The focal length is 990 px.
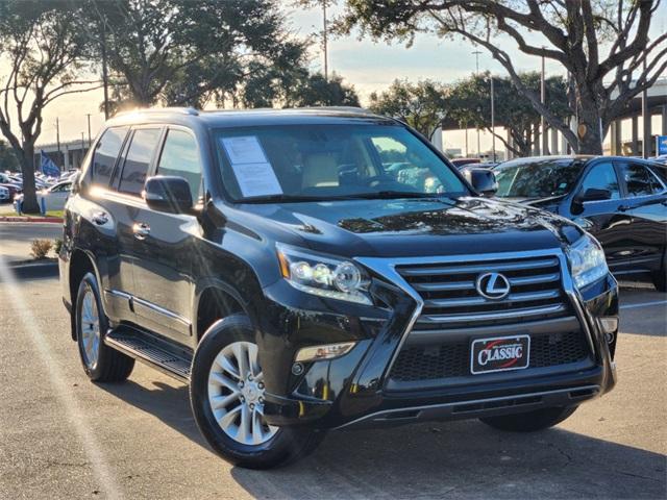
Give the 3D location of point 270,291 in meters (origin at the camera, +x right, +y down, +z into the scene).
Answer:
(-0.30, 0.20, 4.72)

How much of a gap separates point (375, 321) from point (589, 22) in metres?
17.5

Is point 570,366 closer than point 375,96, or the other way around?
point 570,366

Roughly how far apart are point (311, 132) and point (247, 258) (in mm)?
1458

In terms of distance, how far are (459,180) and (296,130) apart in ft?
3.68

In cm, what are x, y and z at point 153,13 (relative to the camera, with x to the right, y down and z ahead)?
(-542, -715, 3000)

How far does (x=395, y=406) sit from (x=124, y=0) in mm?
27631

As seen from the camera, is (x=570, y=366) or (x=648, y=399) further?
(x=648, y=399)

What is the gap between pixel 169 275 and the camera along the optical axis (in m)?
5.88

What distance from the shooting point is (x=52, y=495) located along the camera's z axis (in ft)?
15.9

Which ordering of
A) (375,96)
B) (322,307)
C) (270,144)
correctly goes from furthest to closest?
1. (375,96)
2. (270,144)
3. (322,307)

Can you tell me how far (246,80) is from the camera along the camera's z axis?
35906 mm

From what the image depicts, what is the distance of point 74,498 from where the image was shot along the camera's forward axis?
15.8 feet

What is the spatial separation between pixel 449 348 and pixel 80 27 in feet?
101

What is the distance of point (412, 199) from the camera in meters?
5.82

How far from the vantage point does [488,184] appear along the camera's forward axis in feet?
21.1

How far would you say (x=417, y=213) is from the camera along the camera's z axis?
17.5 feet

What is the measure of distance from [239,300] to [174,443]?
4.06ft

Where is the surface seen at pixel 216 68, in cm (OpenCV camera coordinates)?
(-418, -648, 3541)

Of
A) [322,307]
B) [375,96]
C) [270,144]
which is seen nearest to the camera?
[322,307]

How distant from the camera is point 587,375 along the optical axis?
4906mm

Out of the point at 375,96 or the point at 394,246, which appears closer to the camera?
the point at 394,246

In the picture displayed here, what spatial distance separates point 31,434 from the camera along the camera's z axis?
5.95 metres
